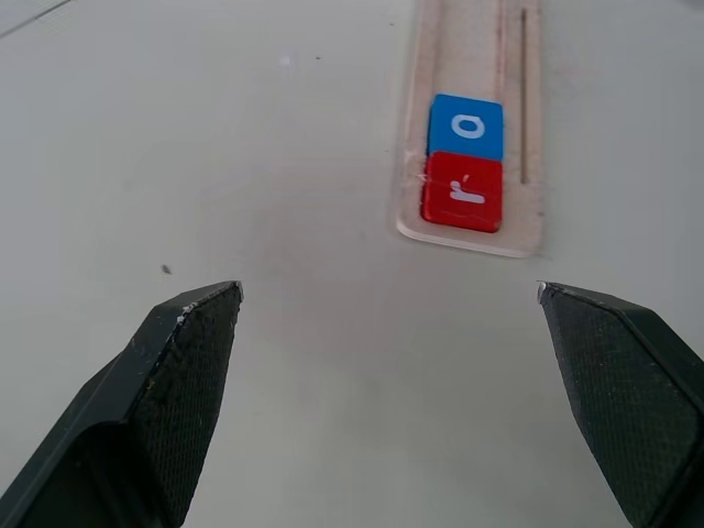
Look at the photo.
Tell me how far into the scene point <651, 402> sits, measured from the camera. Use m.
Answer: Approx. 0.06 meters
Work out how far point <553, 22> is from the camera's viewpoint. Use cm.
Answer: Approx. 22 centimeters
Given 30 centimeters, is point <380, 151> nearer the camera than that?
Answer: Yes
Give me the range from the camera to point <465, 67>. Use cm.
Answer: Approx. 21 centimeters
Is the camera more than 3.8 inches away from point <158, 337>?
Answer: No
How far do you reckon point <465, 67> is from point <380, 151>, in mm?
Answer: Approx. 67 millimeters
